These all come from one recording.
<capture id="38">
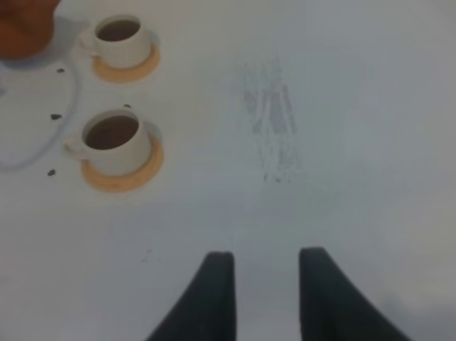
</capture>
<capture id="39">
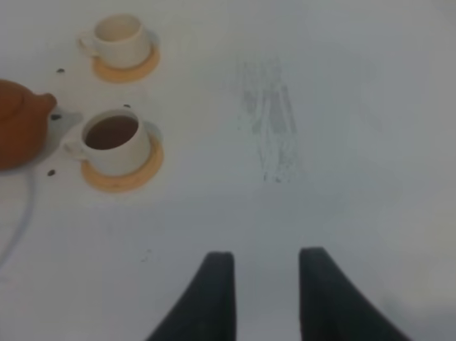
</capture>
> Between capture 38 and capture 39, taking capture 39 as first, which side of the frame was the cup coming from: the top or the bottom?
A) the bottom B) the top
B
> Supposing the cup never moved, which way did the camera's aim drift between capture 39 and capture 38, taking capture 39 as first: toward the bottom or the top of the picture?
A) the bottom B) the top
B
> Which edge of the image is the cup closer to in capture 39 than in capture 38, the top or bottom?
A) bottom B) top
B
